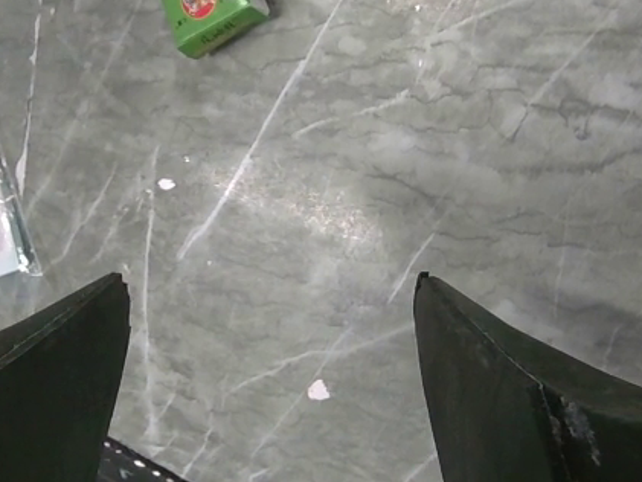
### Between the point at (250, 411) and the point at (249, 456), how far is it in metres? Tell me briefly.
0.022 metres

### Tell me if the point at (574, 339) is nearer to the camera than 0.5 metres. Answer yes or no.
yes

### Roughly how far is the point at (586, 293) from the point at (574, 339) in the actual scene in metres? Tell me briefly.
It's about 0.016 metres.

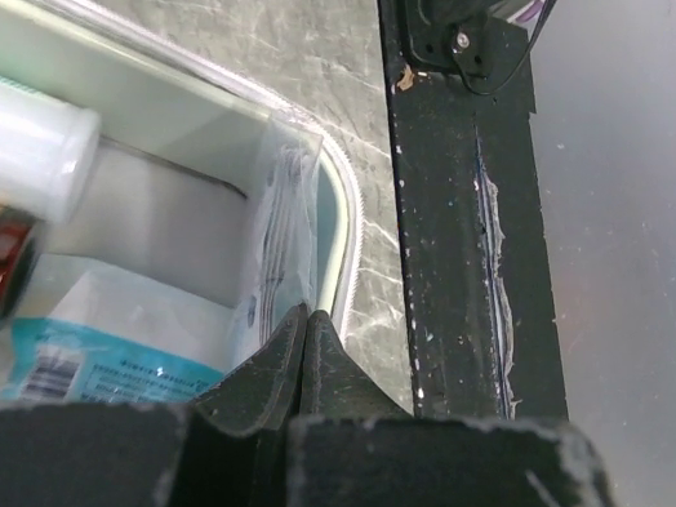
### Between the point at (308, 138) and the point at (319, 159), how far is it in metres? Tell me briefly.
0.014 metres

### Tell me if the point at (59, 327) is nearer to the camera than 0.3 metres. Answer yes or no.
yes

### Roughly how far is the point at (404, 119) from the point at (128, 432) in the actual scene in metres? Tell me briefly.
It's about 0.296 metres.

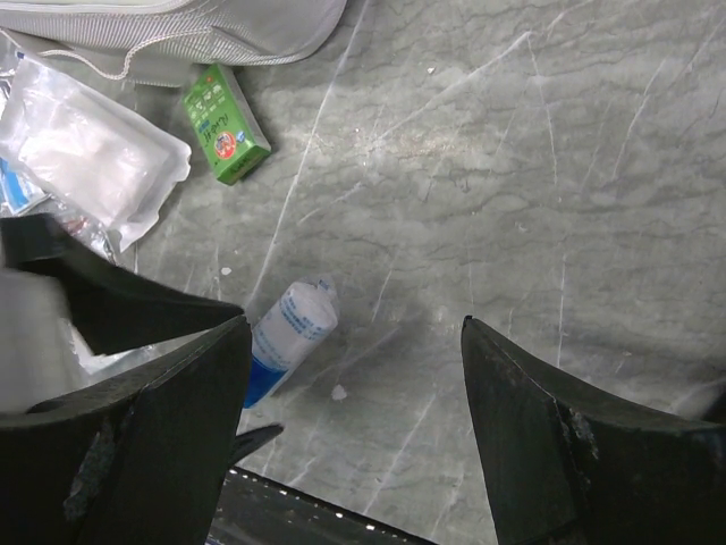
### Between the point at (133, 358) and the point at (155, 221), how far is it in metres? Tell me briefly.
0.106 metres

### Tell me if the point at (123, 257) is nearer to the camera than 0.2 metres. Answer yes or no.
no

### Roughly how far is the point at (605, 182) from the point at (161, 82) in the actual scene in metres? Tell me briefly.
It's about 0.229 metres.

